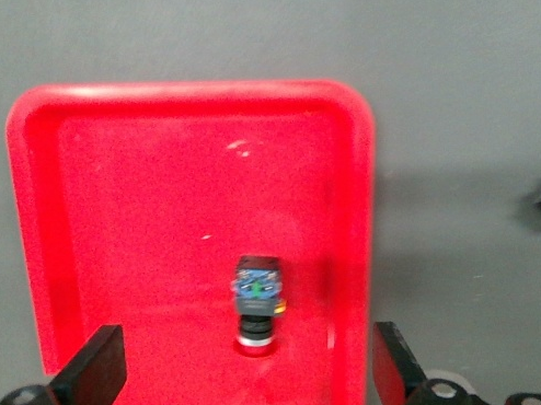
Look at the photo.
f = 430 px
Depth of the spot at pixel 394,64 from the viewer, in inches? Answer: The depth is 12 inches.
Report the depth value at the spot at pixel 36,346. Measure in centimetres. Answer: 38 centimetres, roughly.
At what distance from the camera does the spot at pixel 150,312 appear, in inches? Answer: 15 inches from the camera.
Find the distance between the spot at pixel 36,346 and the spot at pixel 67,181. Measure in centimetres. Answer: Just about 16 centimetres.
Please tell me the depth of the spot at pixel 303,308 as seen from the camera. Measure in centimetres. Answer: The depth is 36 centimetres.
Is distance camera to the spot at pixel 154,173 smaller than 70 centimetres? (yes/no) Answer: yes
